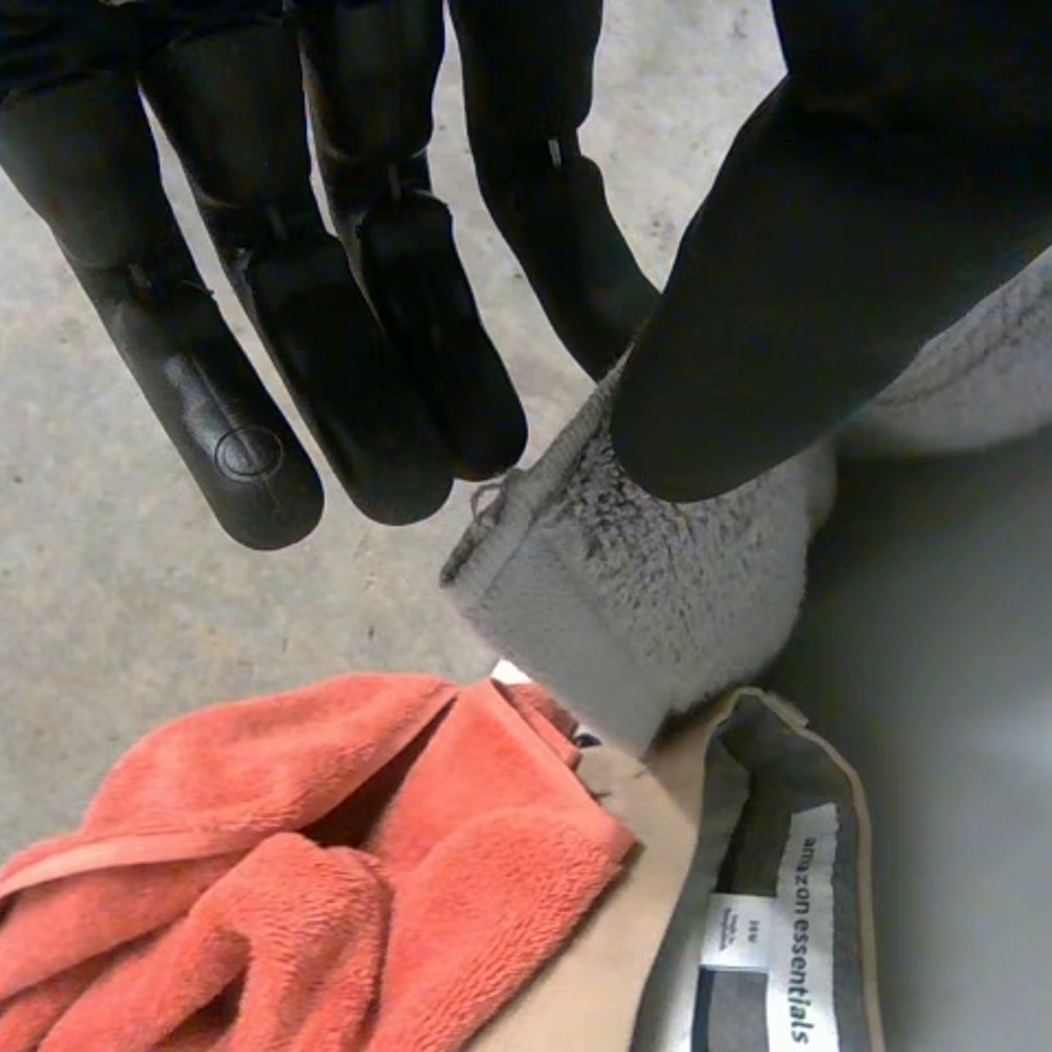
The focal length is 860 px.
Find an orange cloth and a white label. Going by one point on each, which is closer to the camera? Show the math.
Orange cloth: pixel (340, 864), depth: about 29.0 cm
White label: pixel (739, 919), depth: about 23.6 cm
Compare the depths: 23.6 < 29.0
Answer: white label
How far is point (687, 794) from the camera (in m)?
0.244
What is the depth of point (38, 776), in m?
0.608
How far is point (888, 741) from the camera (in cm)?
25.3
